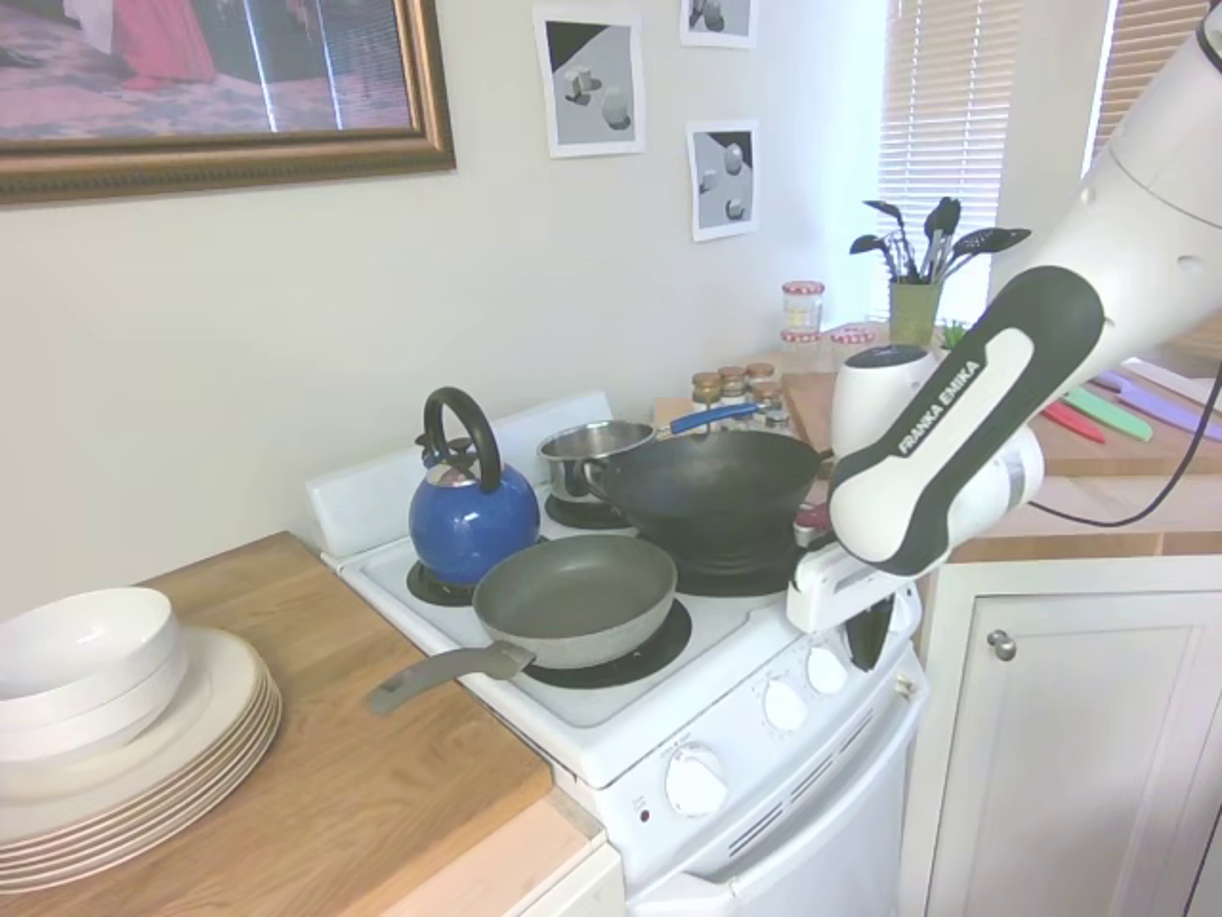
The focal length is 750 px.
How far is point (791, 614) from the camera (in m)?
0.705
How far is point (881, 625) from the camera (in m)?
0.762
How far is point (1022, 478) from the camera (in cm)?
56.0
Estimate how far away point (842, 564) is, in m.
0.682
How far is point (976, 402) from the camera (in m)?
0.461
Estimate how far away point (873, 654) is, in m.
0.773
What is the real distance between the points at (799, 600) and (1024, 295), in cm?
35.2
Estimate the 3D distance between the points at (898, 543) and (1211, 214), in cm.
25.7
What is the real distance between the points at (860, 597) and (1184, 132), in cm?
45.5
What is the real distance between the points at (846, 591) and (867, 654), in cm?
11.2
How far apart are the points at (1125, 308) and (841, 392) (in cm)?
25.1
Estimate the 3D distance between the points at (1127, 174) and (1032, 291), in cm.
7.1
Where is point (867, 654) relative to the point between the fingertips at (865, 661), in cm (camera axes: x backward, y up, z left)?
2.5, 1.5, 0.6
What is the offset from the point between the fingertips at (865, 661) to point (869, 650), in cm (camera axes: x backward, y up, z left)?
2.5, 1.9, 0.5
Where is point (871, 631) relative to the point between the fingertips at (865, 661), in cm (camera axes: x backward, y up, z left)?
3.6, 4.1, 0.6
